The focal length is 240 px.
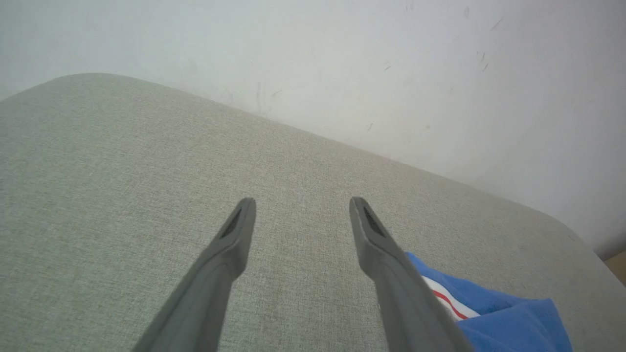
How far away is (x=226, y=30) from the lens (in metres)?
0.465

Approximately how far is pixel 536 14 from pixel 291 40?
45.1 centimetres

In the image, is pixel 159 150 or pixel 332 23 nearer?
pixel 159 150

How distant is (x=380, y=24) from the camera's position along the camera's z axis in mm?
441

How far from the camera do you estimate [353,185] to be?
330 mm

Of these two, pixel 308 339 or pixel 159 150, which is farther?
pixel 159 150

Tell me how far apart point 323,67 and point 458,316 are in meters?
0.458

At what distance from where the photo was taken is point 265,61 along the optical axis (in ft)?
1.630

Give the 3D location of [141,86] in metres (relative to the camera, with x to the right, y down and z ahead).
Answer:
(-0.280, -0.137, 0.392)

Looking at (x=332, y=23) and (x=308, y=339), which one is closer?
(x=308, y=339)

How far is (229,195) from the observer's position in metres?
0.249

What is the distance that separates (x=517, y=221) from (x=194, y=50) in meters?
0.703

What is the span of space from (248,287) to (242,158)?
162 mm

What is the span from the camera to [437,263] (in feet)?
0.870

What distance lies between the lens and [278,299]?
0.188 meters

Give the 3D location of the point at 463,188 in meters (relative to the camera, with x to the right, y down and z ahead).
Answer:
(0.288, 0.037, 0.451)

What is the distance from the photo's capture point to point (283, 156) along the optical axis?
33.6 centimetres

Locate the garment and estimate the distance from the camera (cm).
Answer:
[493,318], 20.8 cm
